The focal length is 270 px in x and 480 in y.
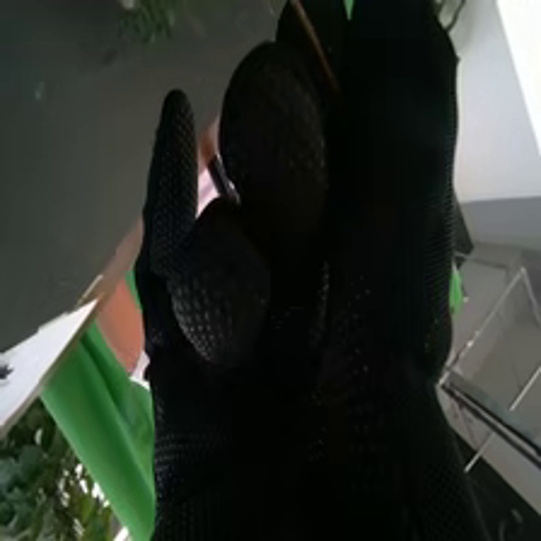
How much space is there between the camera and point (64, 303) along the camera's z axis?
270 millimetres

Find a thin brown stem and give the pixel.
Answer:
(317, 44)

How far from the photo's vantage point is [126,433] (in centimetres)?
125.5

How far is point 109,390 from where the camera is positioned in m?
1.24

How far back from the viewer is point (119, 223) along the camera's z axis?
0.27 m

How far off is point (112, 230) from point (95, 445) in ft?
3.94

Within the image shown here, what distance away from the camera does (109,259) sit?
0.31 m

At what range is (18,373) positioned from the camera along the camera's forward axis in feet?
0.92

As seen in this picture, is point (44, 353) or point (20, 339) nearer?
point (20, 339)

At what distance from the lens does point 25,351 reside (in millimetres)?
262

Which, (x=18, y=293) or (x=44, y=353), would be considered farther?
(x=44, y=353)

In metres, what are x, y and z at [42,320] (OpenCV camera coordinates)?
(-0.213, 0.027, 0.249)

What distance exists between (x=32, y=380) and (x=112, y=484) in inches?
43.04

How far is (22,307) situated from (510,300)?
156.17 inches

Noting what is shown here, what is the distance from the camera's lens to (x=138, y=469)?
128.4 cm

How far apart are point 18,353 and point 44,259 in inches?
3.84

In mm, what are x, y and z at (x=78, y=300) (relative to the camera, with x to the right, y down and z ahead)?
(-214, 20, 296)

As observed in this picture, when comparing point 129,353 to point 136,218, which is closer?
point 136,218
